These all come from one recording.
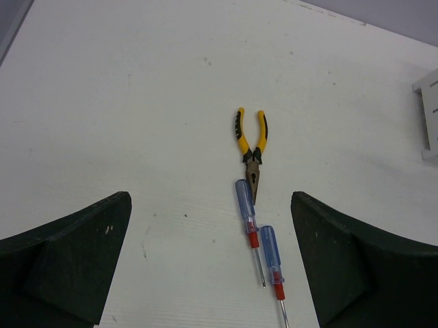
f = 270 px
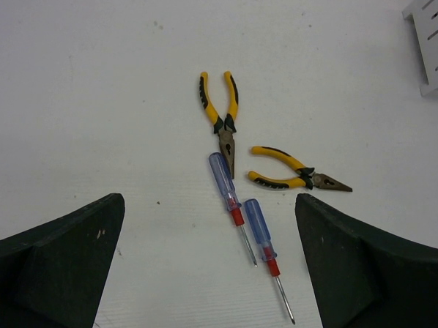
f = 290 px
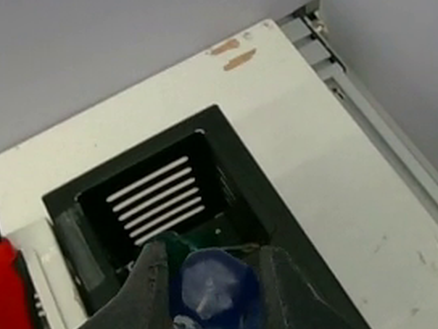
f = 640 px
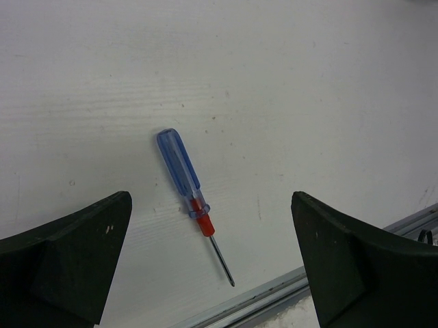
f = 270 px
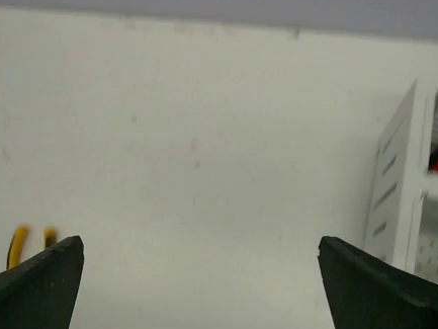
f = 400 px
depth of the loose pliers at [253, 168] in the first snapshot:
420 millimetres
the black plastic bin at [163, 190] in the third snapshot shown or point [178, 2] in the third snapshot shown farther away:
point [178, 2] in the third snapshot shown
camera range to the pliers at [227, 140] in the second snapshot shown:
399 millimetres
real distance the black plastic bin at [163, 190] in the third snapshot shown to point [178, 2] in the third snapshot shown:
173 millimetres
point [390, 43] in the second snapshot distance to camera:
524 millimetres
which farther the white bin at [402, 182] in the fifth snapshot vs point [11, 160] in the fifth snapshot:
point [11, 160] in the fifth snapshot
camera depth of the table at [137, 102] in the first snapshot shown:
419 millimetres
